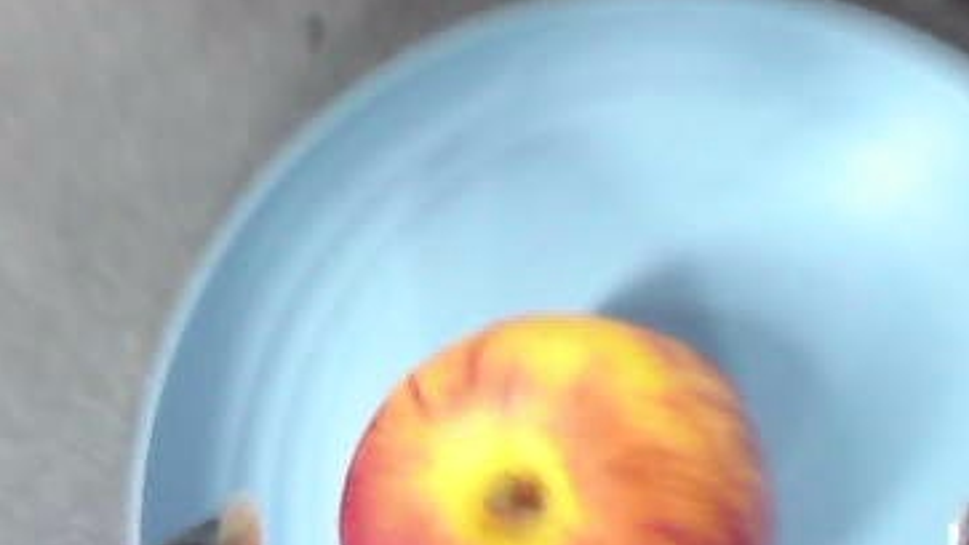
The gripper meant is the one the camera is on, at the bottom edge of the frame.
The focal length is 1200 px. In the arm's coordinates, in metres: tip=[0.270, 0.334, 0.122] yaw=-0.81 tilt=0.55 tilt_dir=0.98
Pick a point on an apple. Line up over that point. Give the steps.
Apple: at (551, 511)
Where the gripper would land: (647, 531)
Error right in the image ≈ -0.015 m
Error up in the image ≈ 0.003 m
Image right, in the arm's axes = (cos(yaw), sin(yaw)) = (cos(-0.81), sin(-0.81)) = (0.689, -0.724)
Image up, in the arm's axes = (-sin(yaw), cos(yaw)) = (0.724, 0.689)
Move = error right * image right + error up * image up = -0.015 * (0.689, -0.724) + 0.003 * (0.724, 0.689) = (-0.008, 0.013) m
New position = tip + move = (0.270, 0.334) + (-0.008, 0.013) = (0.262, 0.347) m
Length of the move = sqrt((-0.008)^2 + 0.013^2) = 0.015 m
Lined up already (within 0.02 m)? 0.015 < 0.02, so yes
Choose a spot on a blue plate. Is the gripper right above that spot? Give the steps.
Blue plate: at (938, 284)
Where the gripper would land: (647, 531)
Error right in the image ≈ 0.050 m
Error up in the image ≈ 0.047 m
Image right, in the arm's axes = (cos(yaw), sin(yaw)) = (cos(-0.81), sin(-0.81)) = (0.689, -0.724)
Image up, in the arm's axes = (-sin(yaw), cos(yaw)) = (0.724, 0.689)
Move = error right * image right + error up * image up = 0.050 * (0.689, -0.724) + 0.047 * (0.724, 0.689) = (0.068, -0.004) m
New position = tip + move = (0.270, 0.334) + (0.068, -0.004) = (0.338, 0.330) m
Length of the move = sqrt(0.068^2 + (-0.004)^2) = 0.068 m
Lined up (within 0.02 m)? 0.068 >= 0.02, so no
